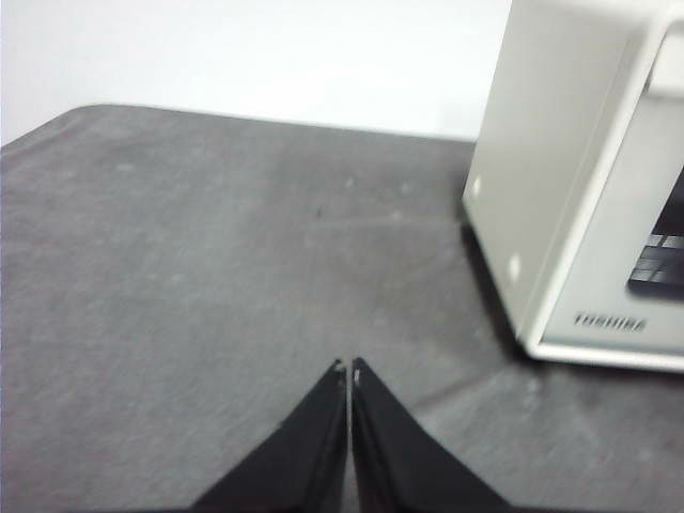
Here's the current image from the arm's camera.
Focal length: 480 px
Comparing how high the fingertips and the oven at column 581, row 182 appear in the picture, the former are lower.
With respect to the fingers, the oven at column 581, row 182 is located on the right.
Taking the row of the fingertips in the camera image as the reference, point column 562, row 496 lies below it.
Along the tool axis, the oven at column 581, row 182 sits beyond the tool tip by 12 centimetres.
